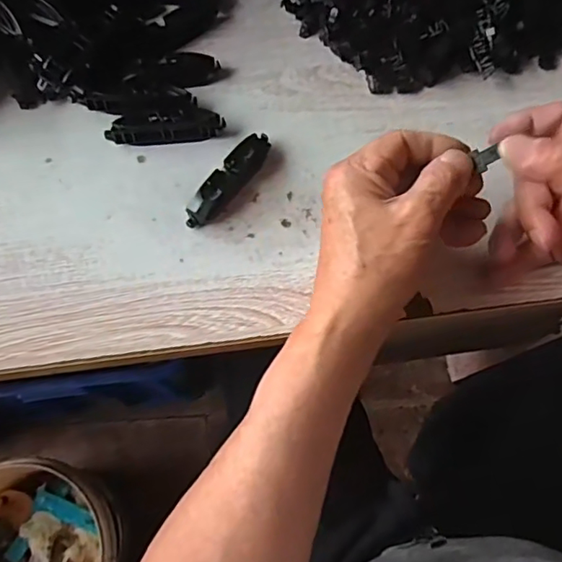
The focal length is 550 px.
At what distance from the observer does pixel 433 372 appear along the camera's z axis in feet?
3.650

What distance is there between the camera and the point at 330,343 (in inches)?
11.08

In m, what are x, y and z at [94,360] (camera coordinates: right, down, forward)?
(-0.118, 0.050, 0.342)

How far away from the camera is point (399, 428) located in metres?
1.075

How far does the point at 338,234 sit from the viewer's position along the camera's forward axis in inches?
11.54

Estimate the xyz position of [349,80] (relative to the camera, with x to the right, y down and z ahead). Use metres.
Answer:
(0.052, -0.151, 0.410)

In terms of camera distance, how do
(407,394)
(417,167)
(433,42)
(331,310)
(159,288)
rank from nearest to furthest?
1. (331,310)
2. (417,167)
3. (159,288)
4. (433,42)
5. (407,394)

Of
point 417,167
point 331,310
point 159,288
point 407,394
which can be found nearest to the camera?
point 331,310

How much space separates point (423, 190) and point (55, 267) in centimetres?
23.7

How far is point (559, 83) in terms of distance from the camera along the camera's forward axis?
41.4cm

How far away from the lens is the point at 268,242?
14.52 inches

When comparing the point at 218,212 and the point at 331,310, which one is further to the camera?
the point at 218,212

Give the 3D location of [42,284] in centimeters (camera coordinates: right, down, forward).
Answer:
(-15.6, 0.2, 35.1)

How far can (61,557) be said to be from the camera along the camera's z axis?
2.935 feet

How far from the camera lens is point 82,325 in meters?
0.345

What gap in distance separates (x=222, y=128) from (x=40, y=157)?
0.130 meters

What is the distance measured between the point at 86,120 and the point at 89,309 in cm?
14.2

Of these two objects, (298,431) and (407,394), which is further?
(407,394)

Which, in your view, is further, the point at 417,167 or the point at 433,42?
the point at 433,42

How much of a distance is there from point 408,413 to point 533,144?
2.836 feet

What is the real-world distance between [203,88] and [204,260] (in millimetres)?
134

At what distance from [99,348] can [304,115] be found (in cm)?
21.8

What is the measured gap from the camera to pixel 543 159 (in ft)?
0.957
